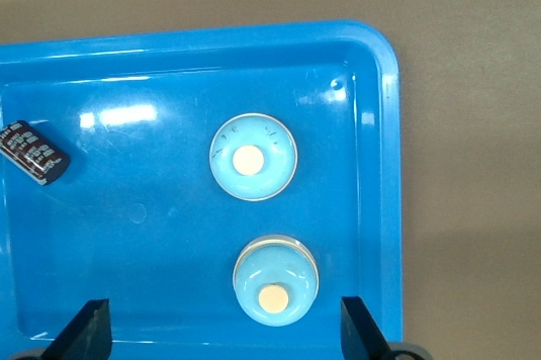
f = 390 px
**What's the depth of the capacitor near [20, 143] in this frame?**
approx. 28.8 centimeters

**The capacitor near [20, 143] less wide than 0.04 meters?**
yes

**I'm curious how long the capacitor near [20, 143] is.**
approx. 5.2 centimeters

